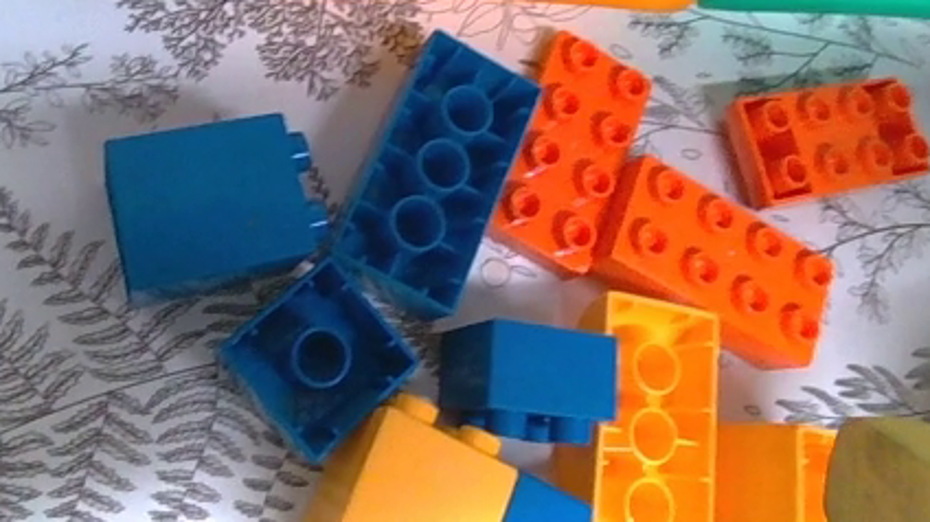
Would a robot be mistaken if it reported that the blue lego at column 435, row 172 appears right of the red-orange lego at column 674, row 242 in the camera image? Answer in JSON. -> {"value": "yes"}
Compared with the spot now at the image centre, does the red-orange lego at column 674, row 242 slip out of the picture earlier or later when the camera turns right? Answer in JSON. -> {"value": "later"}
